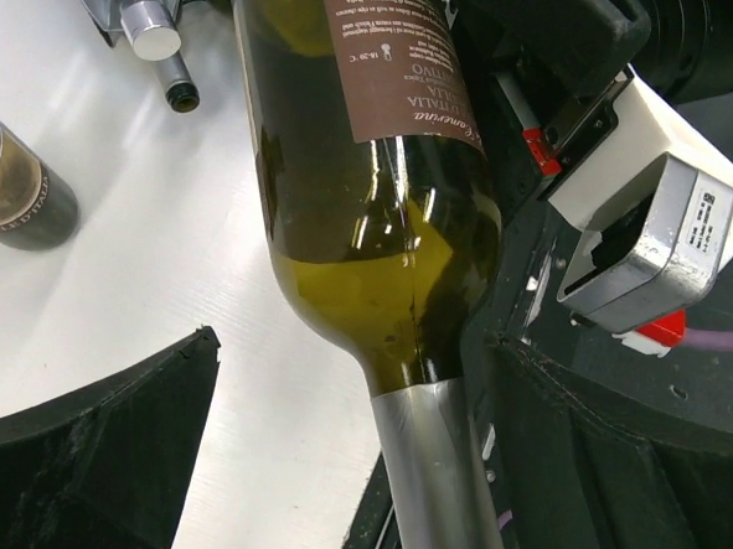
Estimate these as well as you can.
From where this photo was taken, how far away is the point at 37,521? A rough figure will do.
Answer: 7 cm
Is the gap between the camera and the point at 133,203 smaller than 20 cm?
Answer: Nope
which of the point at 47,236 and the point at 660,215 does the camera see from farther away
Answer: The point at 47,236
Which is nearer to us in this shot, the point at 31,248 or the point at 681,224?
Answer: The point at 681,224
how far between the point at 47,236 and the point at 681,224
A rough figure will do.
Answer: 46 cm
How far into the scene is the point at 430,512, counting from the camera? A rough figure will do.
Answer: 12 cm
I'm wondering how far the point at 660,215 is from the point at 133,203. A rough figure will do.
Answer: 45 cm
